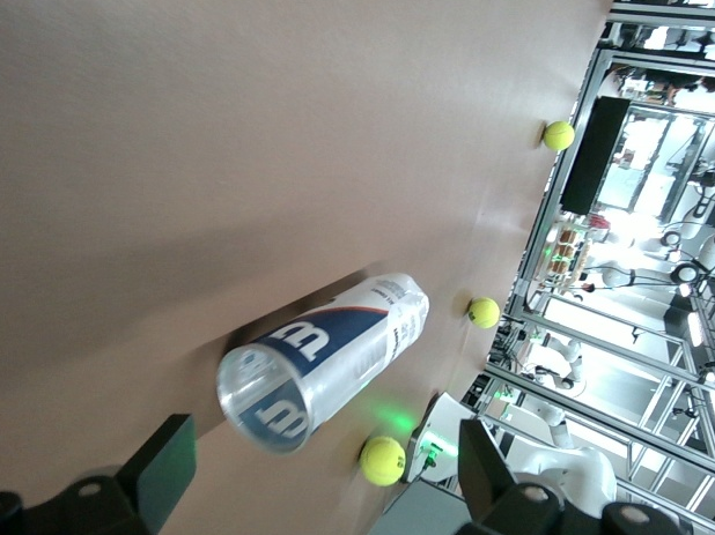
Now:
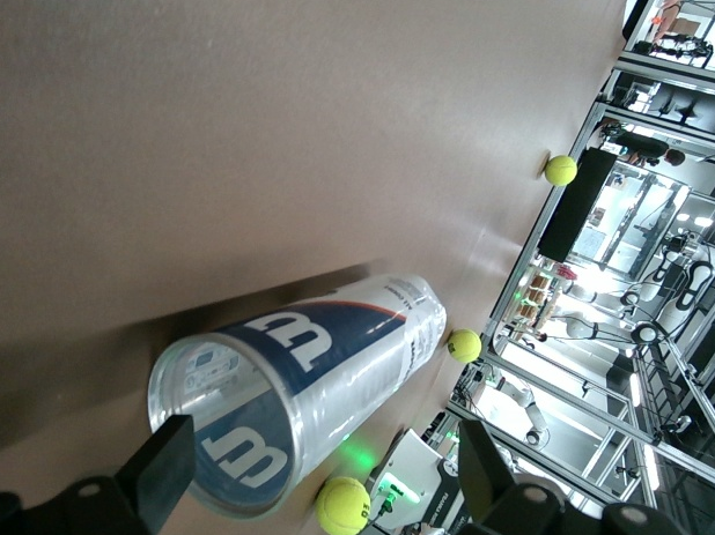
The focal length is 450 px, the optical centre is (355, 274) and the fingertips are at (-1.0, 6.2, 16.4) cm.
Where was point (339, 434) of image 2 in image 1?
[340, 398]
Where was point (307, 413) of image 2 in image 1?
[314, 387]
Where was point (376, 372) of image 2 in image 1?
[364, 354]
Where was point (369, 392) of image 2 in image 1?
[360, 368]
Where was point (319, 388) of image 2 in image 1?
[321, 370]
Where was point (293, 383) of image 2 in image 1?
[303, 369]
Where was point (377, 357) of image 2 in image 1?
[364, 344]
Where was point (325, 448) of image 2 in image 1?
[330, 408]
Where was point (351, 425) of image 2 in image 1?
[349, 392]
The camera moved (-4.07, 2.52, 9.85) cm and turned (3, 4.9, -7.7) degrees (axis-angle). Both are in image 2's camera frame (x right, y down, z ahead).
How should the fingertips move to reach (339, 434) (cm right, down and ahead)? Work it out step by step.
Same point in image 1: (340, 398)
Lens distortion: small
Without the rotation = (340, 398) rotated by (-3, -4.9, 7.7) degrees = (282, 419)
Parallax in x = 282 - 339 = -57 px
Pixels from centre = 282 - 355 = -73 px
Depth = (focal length × move right - pixels from centre × move ahead) / parallax = (450 × (-4.07) - (-73) × 9.85) / (-57) = (-1831.5 - (-719.05)) / (-57) = -1112.45 / (-57) = 19.5 cm
Right of the camera = (x - centre x) × depth / focal length = (339 - 355) × 19.5 / 450 = -0.7 cm
Down from the camera = (y - centre y) × depth / focal length = (434 - 274) × 19.5 / 450 = 6.9 cm
From the fingertips = (right, down, depth) - fingertips = (-0.7, 6.9, 19.5) - (-1.0, 6.2, 16.4) = (0.3, 0.7, 3.1) cm
Would closing now pinch that exact spot? no
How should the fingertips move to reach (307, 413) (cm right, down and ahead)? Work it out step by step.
Same point in image 1: (314, 387)
Lens distortion: small
Without the rotation = (314, 387) rotated by (-3, -4.9, 7.7) degrees = (257, 405)
Parallax in x = 257 - 307 = -50 px
Pixels from centre = 257 - 355 = -98 px
Depth = (focal length × move right - pixels from centre × move ahead) / parallax = (450 × (-4.07) - (-98) × 9.85) / (-50) = (-1831.5 - (-965.3)) / (-50) = -866.2 / (-50) = 17.3 cm
Right of the camera = (x - centre x) × depth / focal length = (307 - 355) × 17.3 / 450 = -1.8 cm
Down from the camera = (y - centre y) × depth / focal length = (413 - 274) × 17.3 / 450 = 5.3 cm
From the fingertips = (right, down, depth) - fingertips = (-1.8, 5.3, 17.3) - (-1.0, 6.2, 16.4) = (-0.8, -0.9, 0.9) cm
Would closing now pinch that exact spot? maybe
